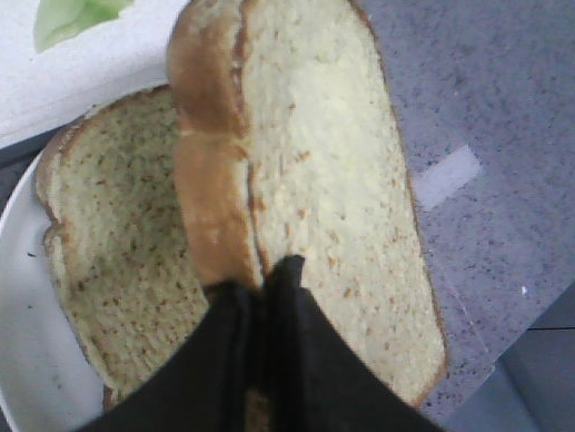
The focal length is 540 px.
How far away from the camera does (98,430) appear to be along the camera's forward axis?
6.4 cm

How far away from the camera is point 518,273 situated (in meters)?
0.326

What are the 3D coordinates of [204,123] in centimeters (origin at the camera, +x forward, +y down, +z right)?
(11.8, -2.0, -1.8)

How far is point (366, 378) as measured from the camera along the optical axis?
0.084 m

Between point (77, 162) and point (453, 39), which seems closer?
point (77, 162)

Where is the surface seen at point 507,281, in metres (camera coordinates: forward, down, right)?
(0.321, 0.037, 0.126)

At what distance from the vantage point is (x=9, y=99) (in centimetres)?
20.8

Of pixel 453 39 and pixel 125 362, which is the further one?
pixel 453 39

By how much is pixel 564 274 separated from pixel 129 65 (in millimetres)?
282

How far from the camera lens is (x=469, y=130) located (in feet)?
1.090

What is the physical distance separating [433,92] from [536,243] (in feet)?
0.364

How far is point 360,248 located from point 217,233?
0.057 m

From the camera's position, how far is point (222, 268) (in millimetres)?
117

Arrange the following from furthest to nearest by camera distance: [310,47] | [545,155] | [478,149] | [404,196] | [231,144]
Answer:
1. [545,155]
2. [478,149]
3. [404,196]
4. [310,47]
5. [231,144]

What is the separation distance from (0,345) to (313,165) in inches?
5.01

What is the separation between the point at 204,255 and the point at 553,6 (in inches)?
15.10

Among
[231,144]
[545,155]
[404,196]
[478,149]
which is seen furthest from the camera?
[545,155]

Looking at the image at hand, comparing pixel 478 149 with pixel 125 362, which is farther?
pixel 478 149

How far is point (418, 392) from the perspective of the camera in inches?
7.40

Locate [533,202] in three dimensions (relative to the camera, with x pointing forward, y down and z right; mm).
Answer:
(345, -9, 152)

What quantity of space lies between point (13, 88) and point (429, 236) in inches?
8.44

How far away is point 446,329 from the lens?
0.293 m

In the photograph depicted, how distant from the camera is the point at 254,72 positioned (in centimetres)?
12.0
